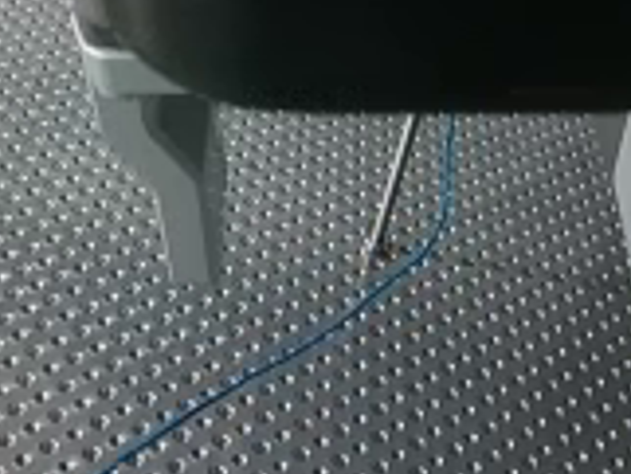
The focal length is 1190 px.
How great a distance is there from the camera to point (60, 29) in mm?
860

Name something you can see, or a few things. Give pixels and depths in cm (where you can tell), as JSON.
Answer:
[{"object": "post", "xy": [393, 189], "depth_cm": 70.6}, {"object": "blue cable", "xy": [256, 374]}]

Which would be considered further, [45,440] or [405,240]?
[405,240]

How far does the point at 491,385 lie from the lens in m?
0.658

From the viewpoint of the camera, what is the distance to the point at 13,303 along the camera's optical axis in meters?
0.634

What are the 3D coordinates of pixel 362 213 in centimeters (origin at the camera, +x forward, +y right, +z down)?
(76.1, 3.0, -1.5)

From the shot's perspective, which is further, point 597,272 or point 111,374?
point 597,272

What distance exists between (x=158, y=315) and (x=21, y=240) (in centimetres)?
9.3

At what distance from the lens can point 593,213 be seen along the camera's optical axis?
32.12 inches

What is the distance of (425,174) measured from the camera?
0.812m

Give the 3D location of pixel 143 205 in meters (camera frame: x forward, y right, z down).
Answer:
(0.722, -0.104, -0.019)

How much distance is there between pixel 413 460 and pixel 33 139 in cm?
32.3

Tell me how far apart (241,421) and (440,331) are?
0.475 feet

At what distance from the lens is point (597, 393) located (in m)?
0.672

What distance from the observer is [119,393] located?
599 millimetres

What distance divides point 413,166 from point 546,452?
0.253 meters

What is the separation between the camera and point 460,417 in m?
0.635

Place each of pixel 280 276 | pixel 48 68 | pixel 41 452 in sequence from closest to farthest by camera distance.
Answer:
pixel 41 452
pixel 280 276
pixel 48 68
